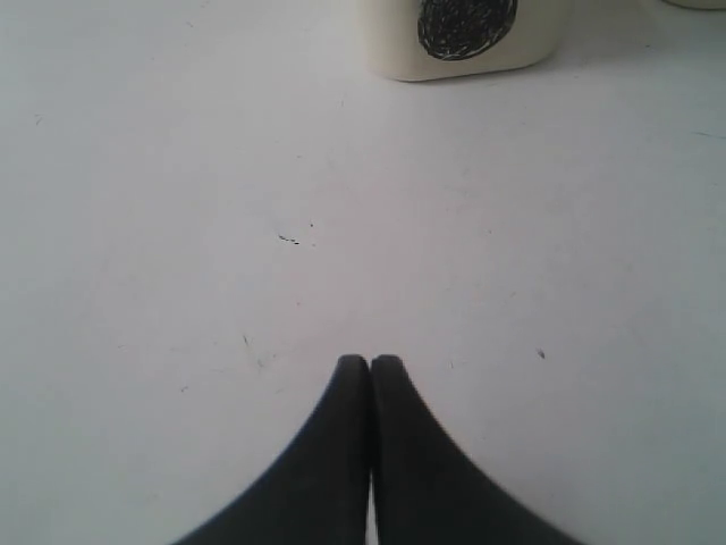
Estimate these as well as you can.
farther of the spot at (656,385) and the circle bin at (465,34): the circle bin at (465,34)
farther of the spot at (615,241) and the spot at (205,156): the spot at (205,156)
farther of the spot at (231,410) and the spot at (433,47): the spot at (433,47)
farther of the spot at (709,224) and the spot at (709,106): the spot at (709,106)
